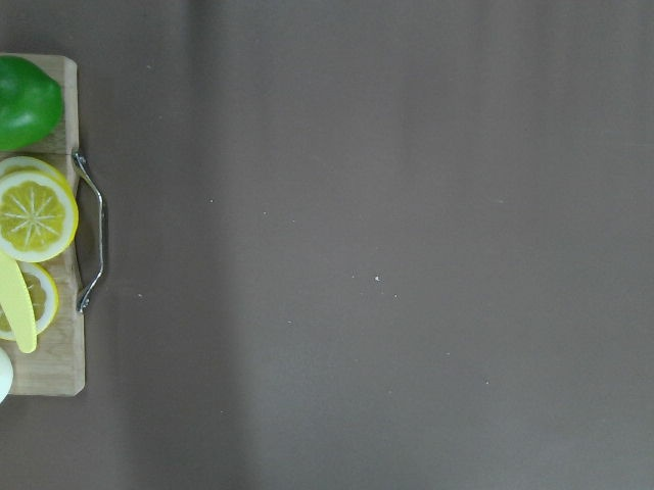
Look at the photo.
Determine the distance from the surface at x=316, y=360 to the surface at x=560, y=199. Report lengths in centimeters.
22.3cm
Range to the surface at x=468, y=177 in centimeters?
35.2cm
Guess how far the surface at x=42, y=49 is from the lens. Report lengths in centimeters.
32.5cm
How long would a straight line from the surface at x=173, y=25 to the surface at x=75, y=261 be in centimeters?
18.1cm
